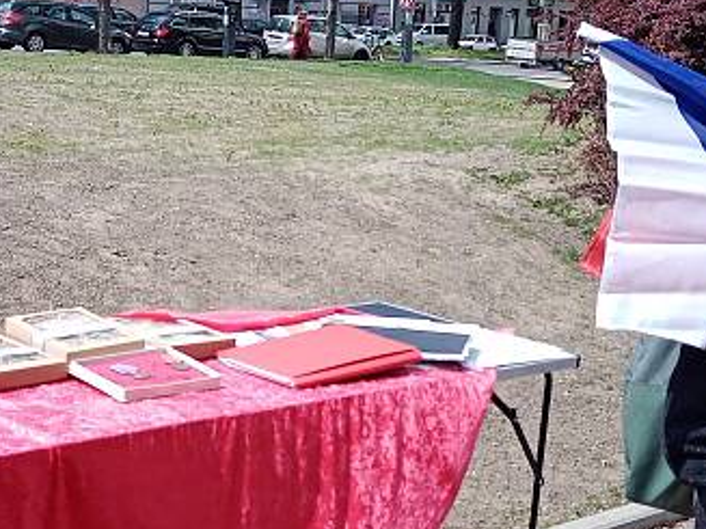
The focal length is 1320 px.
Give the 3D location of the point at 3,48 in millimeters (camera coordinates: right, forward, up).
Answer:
(-9634, 35524, 5955)

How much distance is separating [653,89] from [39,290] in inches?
226

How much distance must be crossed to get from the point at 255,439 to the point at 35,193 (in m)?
6.54

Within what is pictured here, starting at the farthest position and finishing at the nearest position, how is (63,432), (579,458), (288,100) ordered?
(288,100), (579,458), (63,432)

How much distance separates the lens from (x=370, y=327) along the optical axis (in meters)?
4.22

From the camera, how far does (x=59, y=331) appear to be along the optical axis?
11.6 feet

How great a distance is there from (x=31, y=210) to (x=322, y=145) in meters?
4.49

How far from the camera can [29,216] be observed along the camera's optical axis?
343 inches

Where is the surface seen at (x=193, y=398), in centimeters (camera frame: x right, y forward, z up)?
(-40, 326, -33)

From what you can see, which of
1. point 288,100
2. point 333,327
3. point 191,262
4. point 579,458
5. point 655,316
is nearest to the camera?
point 655,316

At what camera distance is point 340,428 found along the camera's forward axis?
3.43m

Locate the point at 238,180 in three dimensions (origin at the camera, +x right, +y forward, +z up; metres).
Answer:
(-0.93, 10.67, 0.68)

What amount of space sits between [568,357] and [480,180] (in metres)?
8.05

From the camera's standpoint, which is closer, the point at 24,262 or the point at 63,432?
the point at 63,432

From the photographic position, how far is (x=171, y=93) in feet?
53.9

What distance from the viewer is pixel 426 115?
54.2 feet

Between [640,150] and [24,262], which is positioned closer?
[640,150]

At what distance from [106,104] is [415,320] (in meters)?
10.6

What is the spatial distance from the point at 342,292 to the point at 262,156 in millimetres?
3649

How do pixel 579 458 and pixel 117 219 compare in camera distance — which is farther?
pixel 117 219

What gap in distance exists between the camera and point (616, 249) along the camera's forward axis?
7.16 feet

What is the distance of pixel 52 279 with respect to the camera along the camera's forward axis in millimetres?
7680

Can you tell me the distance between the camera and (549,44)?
1174 cm
